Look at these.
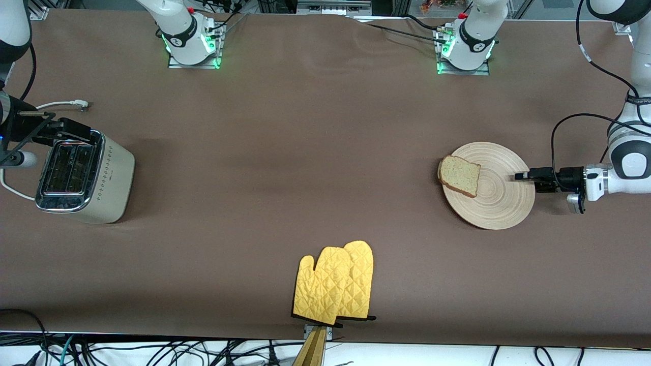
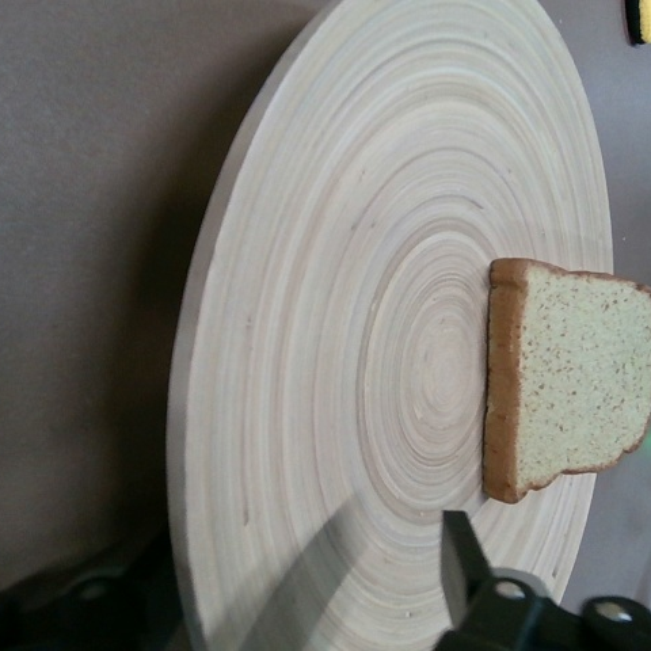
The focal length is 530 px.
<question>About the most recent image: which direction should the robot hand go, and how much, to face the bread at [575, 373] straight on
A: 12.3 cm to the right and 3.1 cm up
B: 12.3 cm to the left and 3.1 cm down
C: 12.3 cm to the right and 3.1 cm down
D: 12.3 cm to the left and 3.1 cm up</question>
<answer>A</answer>
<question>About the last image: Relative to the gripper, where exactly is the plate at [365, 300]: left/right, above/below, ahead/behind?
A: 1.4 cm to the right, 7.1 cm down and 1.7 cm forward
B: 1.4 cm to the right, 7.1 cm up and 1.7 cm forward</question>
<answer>B</answer>
